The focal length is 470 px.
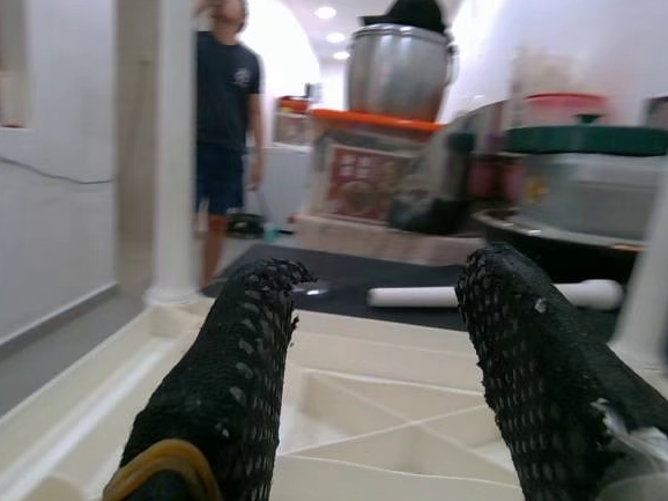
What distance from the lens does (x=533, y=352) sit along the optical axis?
0.226 feet

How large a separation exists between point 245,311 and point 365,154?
1.094 metres

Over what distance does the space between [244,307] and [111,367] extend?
0.372 m

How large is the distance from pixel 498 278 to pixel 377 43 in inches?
47.93

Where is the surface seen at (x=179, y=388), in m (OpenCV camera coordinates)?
(-0.020, 0.018, 0.061)

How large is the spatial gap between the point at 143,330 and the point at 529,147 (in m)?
0.772

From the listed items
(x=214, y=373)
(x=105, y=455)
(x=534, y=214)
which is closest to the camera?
(x=214, y=373)

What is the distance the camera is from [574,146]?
84.7cm

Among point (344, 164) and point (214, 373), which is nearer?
point (214, 373)

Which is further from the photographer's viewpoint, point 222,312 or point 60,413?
point 60,413

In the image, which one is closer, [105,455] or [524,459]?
[524,459]

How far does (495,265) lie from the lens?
0.086m

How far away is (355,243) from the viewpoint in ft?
3.765

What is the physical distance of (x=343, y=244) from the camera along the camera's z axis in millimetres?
1151

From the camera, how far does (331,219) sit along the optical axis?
3.802ft

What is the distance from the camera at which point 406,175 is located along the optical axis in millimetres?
1141

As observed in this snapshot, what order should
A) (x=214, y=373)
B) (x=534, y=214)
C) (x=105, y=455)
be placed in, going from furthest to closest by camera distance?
(x=534, y=214) → (x=105, y=455) → (x=214, y=373)

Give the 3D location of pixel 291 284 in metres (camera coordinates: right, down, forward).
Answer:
(-0.008, 0.006, 0.089)

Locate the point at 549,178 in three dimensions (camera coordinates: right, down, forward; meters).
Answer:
(0.396, -0.131, 0.832)

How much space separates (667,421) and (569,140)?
0.917m

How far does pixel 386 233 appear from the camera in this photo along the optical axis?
1.139 m

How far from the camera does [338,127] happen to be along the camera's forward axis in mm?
1131

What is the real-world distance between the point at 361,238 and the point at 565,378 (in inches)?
42.71
